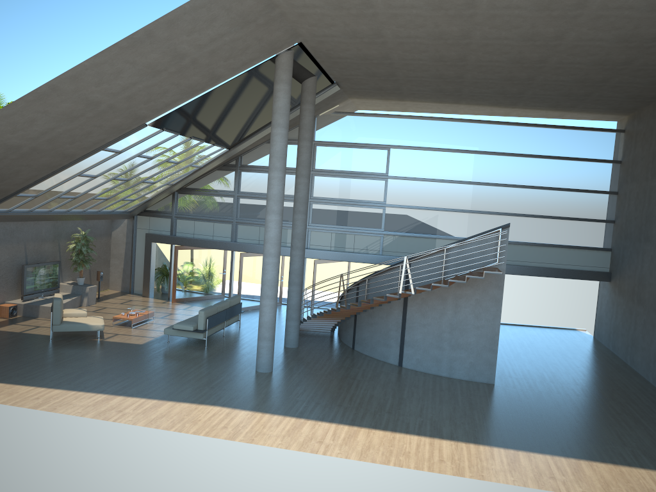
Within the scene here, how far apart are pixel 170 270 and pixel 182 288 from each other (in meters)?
0.85

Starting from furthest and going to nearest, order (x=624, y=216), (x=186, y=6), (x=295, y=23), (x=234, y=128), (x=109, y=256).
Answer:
(x=109, y=256), (x=624, y=216), (x=234, y=128), (x=295, y=23), (x=186, y=6)

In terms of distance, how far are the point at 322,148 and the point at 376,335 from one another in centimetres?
689

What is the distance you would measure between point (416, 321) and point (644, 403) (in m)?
5.12

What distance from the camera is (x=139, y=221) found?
67.4 ft

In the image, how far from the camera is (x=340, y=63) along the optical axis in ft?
44.5

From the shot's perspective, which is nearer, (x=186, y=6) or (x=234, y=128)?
(x=186, y=6)

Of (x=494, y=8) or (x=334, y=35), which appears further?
(x=334, y=35)

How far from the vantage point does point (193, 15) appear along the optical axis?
9.02m

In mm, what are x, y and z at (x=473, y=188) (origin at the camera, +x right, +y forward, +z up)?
(4572, 17899, 1806)

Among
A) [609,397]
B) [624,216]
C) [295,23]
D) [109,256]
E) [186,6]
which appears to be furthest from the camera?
[109,256]

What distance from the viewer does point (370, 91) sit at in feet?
54.5

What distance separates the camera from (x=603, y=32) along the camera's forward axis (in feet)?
32.9

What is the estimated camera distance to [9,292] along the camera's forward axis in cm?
1623

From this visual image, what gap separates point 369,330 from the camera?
14390 mm

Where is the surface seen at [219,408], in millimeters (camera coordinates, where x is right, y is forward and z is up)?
(-1939, 10144, -2900)

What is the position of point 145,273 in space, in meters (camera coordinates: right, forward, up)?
(-6.50, 20.18, -0.99)

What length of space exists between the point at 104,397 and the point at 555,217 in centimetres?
1400

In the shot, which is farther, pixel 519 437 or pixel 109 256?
pixel 109 256

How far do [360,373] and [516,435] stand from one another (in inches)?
157

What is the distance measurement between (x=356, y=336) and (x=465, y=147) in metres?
7.19

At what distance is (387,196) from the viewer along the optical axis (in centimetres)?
1808

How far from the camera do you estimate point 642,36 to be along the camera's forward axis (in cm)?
1008
